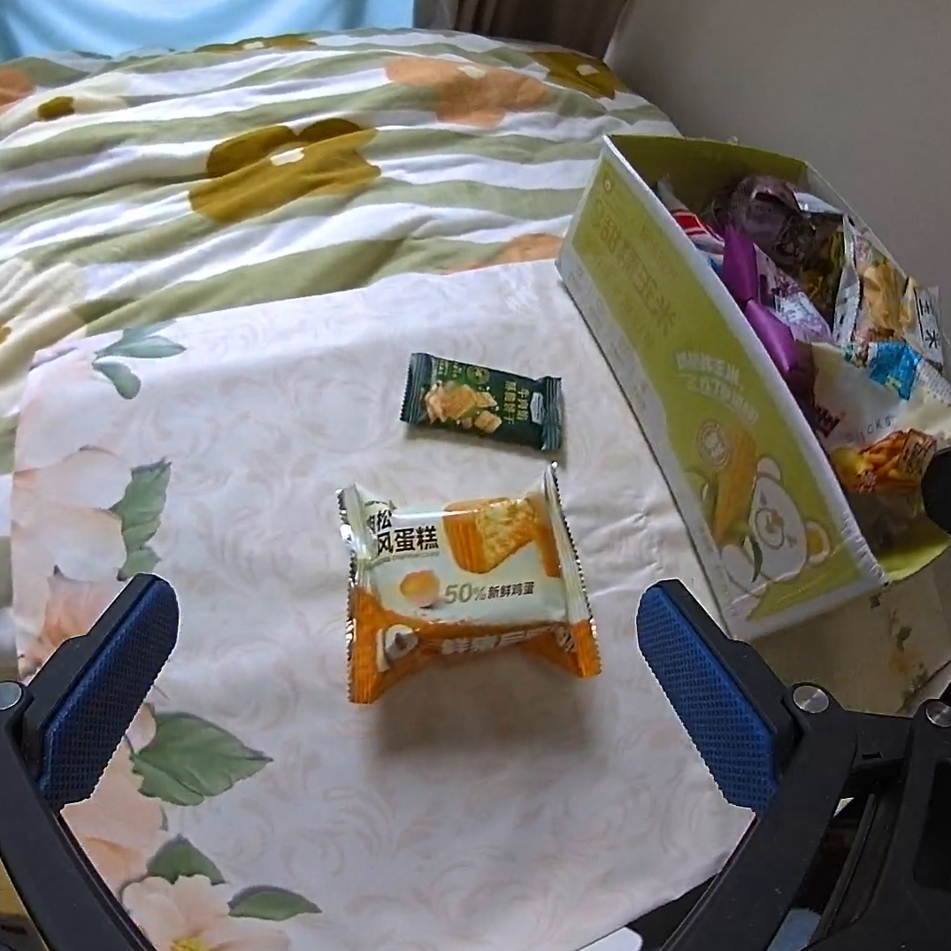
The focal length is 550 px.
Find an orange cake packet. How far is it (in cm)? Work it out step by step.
Position in the image: (456, 581)
Edge pixels: (349, 595), (580, 568)
Apparent size = √((580 - 349)² + (595 - 568)²) = 233 px
Real size ≈ 11.1 cm
Depth = focal length · real size / apparent size = 550 · 11.1 / 233 = 26.2 cm
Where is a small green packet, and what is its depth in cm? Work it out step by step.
Position in the image: (447, 394)
Edge pixels: (405, 387), (561, 416)
Apparent size = √((561 - 405)² + (416 - 387)²) = 159 px
Real size ≈ 10.4 cm
Depth = focal length · real size / apparent size = 550 · 10.4 / 159 = 36.0 cm
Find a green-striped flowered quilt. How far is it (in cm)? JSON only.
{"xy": [24, 206], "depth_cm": 66.8}
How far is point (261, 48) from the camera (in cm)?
92.5
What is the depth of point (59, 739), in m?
0.060
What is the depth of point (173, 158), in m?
0.716
